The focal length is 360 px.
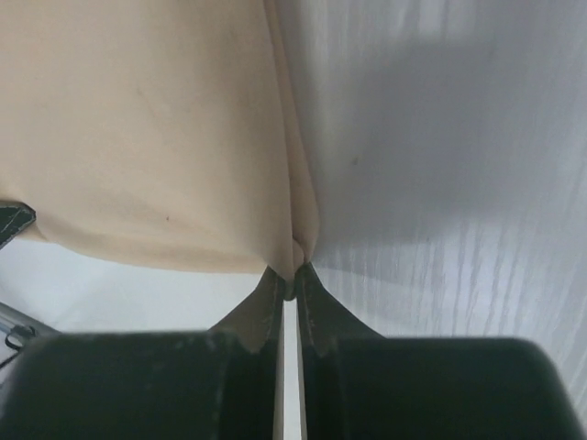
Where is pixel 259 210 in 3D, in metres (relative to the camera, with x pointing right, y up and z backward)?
(-0.015, 0.006, -0.158)

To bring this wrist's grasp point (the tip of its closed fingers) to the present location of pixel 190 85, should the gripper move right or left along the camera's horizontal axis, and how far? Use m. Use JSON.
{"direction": "left", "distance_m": 0.038}

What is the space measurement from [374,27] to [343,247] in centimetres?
7.9

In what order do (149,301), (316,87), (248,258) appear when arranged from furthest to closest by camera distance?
(149,301) → (248,258) → (316,87)

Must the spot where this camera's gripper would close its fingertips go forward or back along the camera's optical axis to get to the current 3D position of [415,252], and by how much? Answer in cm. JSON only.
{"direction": "back", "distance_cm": 2.2}

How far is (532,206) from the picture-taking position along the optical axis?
10.1cm

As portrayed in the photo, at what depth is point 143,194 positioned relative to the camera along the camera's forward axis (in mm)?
191

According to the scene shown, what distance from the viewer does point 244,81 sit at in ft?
0.407

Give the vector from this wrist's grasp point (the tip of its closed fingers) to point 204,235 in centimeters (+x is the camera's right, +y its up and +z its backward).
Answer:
(-4.6, 1.1, -3.9)

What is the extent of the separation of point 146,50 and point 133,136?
4.7cm

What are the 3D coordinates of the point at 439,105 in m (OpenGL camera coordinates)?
(0.042, 0.034, -0.102)

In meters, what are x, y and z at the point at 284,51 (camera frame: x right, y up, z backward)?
(-0.003, 0.055, -0.115)

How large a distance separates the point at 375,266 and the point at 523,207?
0.055m

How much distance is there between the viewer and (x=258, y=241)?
0.548 feet

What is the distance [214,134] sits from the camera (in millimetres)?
145

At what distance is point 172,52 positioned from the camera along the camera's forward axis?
0.420 ft

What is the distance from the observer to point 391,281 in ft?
0.460

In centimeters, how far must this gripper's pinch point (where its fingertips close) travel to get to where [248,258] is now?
3.8

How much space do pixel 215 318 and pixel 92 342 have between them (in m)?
0.209

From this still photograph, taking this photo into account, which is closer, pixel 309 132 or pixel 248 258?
pixel 309 132

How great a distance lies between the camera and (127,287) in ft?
0.877

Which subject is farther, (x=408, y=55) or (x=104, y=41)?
(x=104, y=41)

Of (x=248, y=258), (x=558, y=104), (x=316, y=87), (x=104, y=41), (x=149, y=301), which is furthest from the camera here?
(x=149, y=301)

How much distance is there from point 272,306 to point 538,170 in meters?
0.082

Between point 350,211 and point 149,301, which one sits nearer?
point 350,211

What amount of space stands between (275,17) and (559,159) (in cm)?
9.0

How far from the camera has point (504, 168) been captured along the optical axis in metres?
0.101
